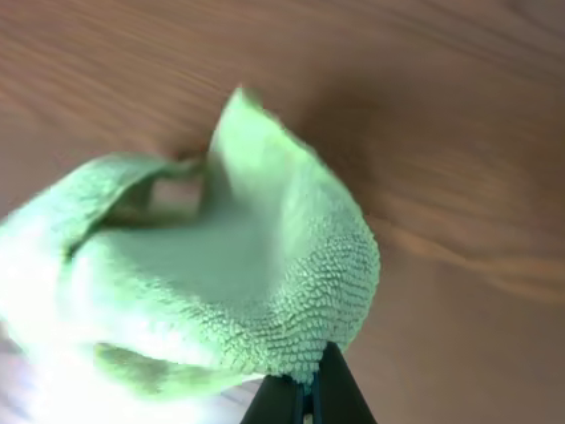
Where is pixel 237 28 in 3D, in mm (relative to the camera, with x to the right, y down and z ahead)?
(-42, -173, 411)

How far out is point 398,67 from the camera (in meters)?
0.397

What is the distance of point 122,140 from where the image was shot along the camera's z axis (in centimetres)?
40.7

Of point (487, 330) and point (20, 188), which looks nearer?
point (487, 330)

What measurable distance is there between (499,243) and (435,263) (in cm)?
6.0

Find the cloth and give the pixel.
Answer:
[200,269]

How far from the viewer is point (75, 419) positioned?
15.09 inches

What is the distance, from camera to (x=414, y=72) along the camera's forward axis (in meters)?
0.395

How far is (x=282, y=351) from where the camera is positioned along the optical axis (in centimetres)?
8.4

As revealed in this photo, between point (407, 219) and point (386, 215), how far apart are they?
0.063ft

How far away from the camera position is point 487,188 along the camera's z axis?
37.9 centimetres

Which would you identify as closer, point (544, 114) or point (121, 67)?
point (544, 114)

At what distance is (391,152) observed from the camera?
389 millimetres

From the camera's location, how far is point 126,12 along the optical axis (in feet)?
1.378

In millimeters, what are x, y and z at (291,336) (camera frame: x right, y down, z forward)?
(2, 25, 87)

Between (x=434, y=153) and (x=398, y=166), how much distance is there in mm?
35

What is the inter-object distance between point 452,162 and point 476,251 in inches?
3.25
